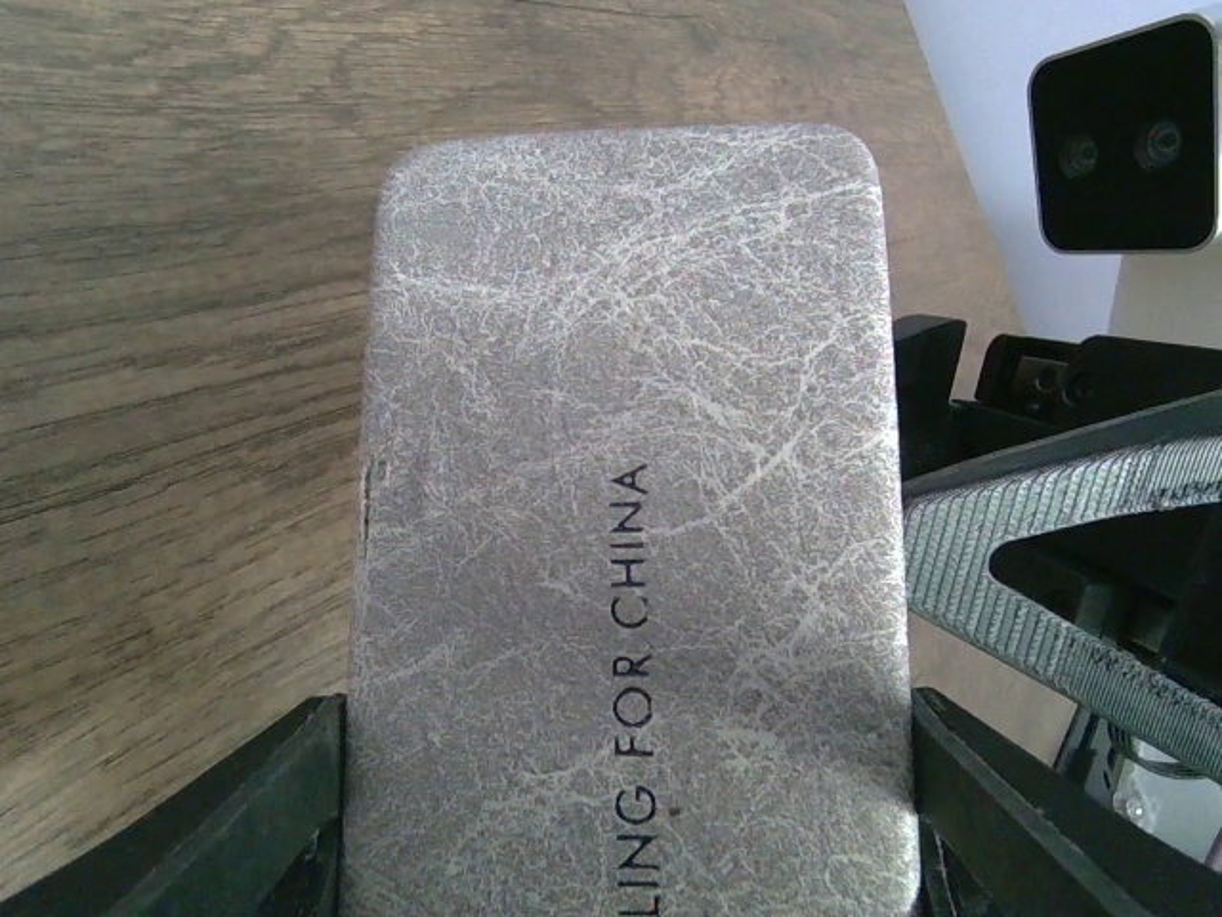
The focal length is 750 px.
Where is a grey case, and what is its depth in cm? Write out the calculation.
Position in the image: (631, 702)
Edge pixels: (361, 521), (900, 521)
Apparent span = 900 − 361 = 539 px
True span ≈ 6.2 cm
Distance from the camera = focal length × true span ÷ apparent span = 750 × 6.2 ÷ 539 = 8.6 cm
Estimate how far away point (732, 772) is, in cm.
7.9
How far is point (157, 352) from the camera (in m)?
0.157
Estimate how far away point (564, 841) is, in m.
0.079
